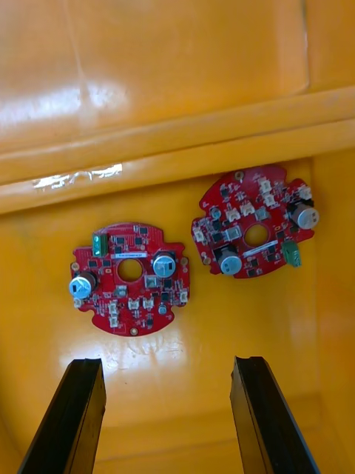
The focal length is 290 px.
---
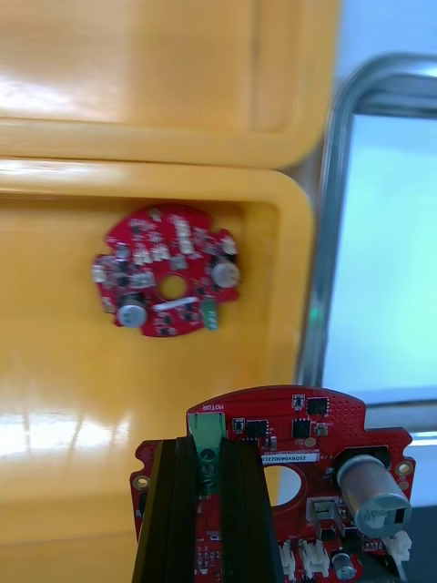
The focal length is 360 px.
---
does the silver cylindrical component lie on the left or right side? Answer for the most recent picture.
left

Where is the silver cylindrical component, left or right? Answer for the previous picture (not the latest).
right

